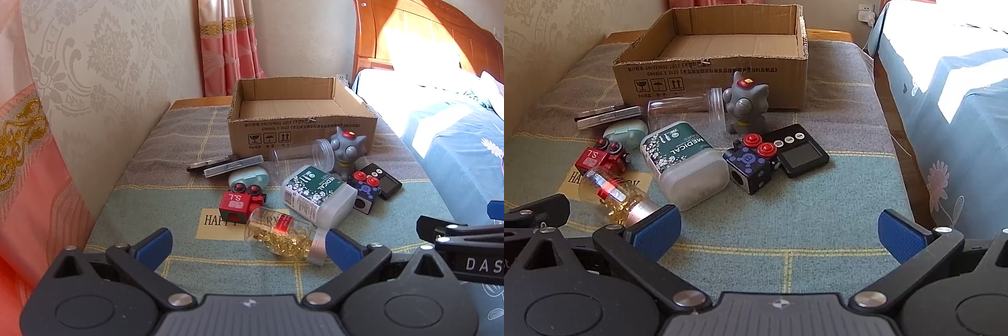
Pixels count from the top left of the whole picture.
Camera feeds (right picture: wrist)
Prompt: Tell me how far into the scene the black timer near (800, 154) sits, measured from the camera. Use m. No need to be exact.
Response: Approximately 0.34 m

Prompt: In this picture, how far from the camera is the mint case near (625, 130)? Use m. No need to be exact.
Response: Approximately 0.34 m

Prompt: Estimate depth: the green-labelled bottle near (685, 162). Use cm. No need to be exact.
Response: Approximately 28 cm

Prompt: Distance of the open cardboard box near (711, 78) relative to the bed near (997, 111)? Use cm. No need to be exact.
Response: Approximately 67 cm

